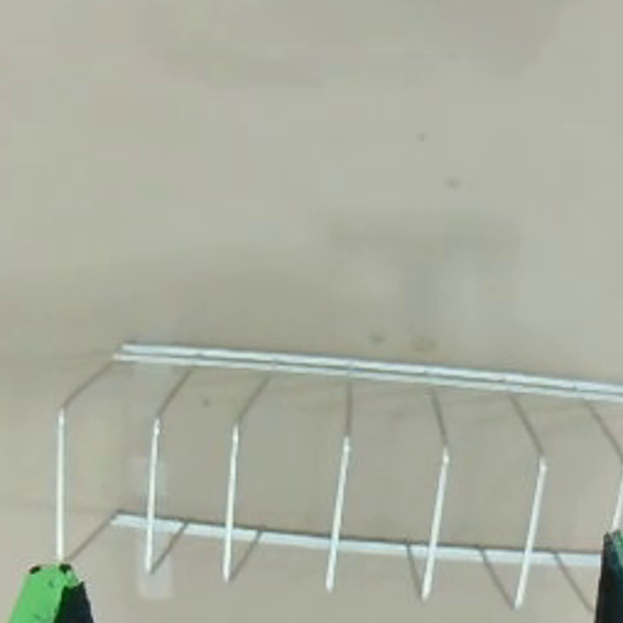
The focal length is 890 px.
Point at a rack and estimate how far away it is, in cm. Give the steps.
Pixel: (244, 454)
Edge pixels: (414, 583), (433, 366)
Size in the image = √((433 − 414)² + (583 − 366)²) = 218 px
Real size ≈ 11.2 cm
Distance = focal length × real size ÷ size in the image = 890 × 11.2 ÷ 218 = 45.7 cm
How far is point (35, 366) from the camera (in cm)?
42.8
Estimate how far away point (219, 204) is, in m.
0.413
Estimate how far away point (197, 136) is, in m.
0.408
